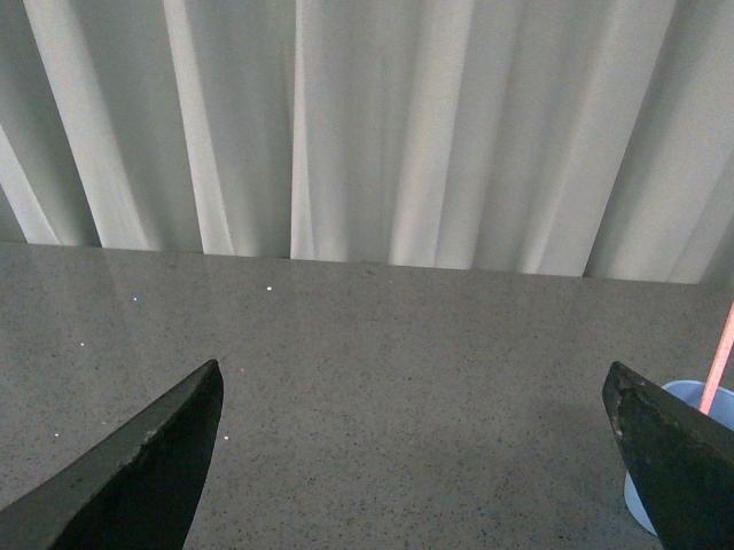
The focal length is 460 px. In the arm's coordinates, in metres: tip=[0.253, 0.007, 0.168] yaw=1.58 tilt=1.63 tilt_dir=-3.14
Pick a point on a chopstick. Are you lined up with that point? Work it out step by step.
Chopstick: pixel (719, 364)
Spot straight below the gripper: below the image
Error right in the image ≈ 0.227 m
Error up in the image ≈ 0.158 m
Image right, in the arm's axes = (cos(yaw), sin(yaw)) = (cos(1.58), sin(1.58)) = (-0.009, 1.000)
Image up, in the arm's axes = (-sin(yaw), cos(yaw)) = (-1.000, -0.009)
Move = error right · image right + error up · image up = 0.227 · (-0.009, 1.000) + 0.158 · (-1.000, -0.009) = (-0.160, 0.226) m
New position = tip + move = (0.253, 0.007) + (-0.160, 0.226) = (0.093, 0.233) m
Length of the move = √((-0.160)² + 0.226²) = 0.277 m
Lined up (within 0.02 m)? 0.277 ≥ 0.02, so no
